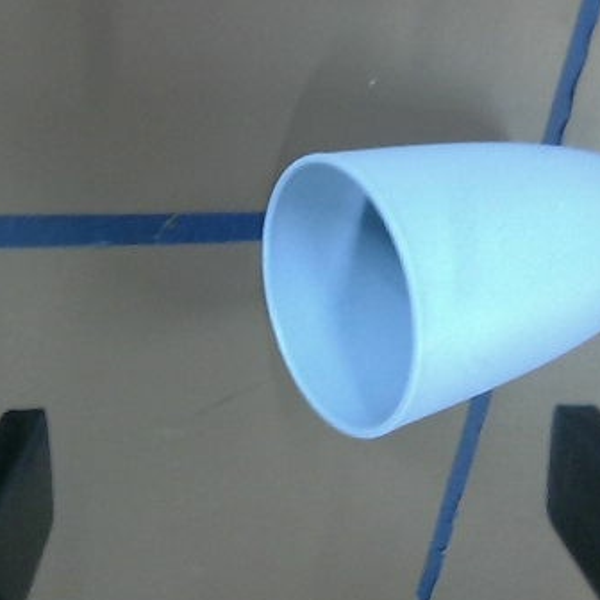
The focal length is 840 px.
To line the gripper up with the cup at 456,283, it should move four centimetres right and two centimetres up.
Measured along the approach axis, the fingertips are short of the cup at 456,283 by five centimetres.
